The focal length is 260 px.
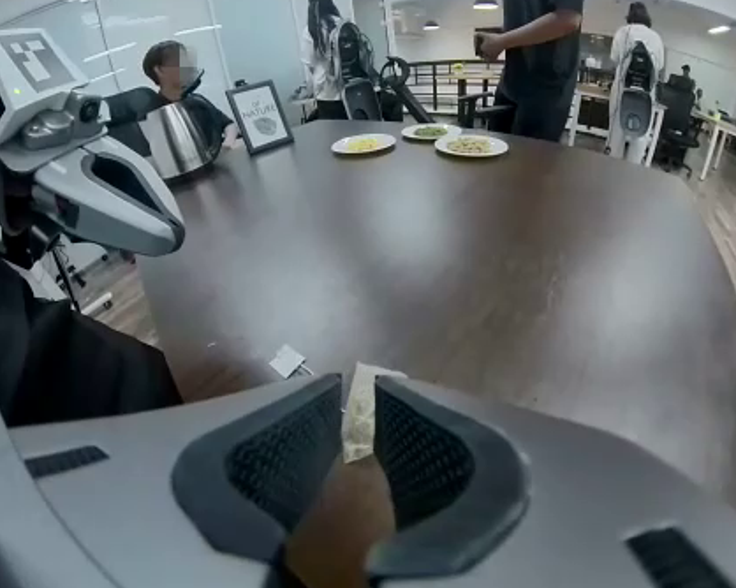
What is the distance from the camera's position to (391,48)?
136.09 inches

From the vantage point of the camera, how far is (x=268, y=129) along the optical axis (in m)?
0.675

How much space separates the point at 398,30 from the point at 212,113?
5118 millimetres

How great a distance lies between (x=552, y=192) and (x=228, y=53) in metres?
3.390

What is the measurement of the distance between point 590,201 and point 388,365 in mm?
388

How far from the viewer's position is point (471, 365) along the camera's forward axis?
7.36 inches

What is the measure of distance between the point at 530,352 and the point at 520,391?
0.110 ft

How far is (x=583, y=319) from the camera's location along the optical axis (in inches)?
7.75

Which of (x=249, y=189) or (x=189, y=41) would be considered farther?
(x=189, y=41)

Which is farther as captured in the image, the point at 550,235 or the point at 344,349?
the point at 550,235

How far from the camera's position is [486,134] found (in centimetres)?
57.4

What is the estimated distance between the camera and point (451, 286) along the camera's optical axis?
242mm

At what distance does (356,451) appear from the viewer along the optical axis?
154 mm

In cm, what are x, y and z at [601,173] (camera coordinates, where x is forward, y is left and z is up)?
(38.0, -44.8, 20.9)

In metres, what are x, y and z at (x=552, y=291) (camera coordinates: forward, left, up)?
(0.222, -0.170, -0.002)

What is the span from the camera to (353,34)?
1.333m

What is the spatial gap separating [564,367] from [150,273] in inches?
18.41

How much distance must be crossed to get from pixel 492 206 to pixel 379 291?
21.1 centimetres

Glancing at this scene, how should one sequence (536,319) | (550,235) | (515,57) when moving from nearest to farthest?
(536,319)
(550,235)
(515,57)

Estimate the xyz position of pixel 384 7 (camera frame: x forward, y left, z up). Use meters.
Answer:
(2.931, -0.342, 4.739)

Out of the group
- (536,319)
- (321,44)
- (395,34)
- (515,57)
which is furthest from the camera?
(395,34)

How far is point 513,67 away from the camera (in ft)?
2.620
